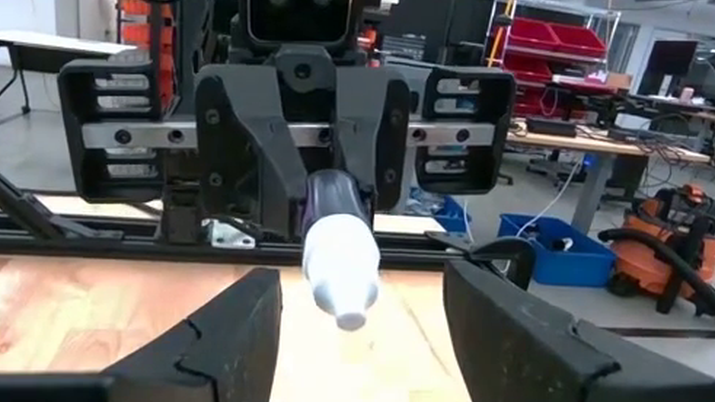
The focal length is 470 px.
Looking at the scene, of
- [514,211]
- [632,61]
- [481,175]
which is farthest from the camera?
[632,61]

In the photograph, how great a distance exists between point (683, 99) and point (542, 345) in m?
4.572

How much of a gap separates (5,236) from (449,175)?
48.5 cm

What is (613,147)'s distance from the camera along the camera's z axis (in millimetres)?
2510

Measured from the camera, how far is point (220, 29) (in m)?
0.302

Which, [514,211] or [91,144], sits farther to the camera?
[514,211]

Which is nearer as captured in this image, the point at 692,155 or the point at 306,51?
the point at 306,51

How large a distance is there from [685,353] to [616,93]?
2141mm

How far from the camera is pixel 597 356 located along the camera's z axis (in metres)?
0.065

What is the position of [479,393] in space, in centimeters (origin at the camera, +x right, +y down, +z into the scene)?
(2.3, 3.6, 9.0)

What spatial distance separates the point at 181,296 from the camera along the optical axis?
45.7 cm

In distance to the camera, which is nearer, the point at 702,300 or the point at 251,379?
the point at 251,379

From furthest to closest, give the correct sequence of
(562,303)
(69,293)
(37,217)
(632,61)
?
(632,61) > (562,303) > (37,217) > (69,293)

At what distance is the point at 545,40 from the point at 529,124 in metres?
1.874

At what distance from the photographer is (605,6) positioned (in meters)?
5.104

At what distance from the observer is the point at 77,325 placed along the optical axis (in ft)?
1.283

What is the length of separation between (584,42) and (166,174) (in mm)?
4632

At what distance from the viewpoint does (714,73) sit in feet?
16.546

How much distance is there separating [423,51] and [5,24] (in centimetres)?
418.4

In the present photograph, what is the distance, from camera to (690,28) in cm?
509.0

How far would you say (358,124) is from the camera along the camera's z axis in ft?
0.580

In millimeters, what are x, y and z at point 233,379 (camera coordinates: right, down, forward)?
(-17, 25, 64)

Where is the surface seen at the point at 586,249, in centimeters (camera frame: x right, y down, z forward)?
(124.4, 26.6, 267.4)
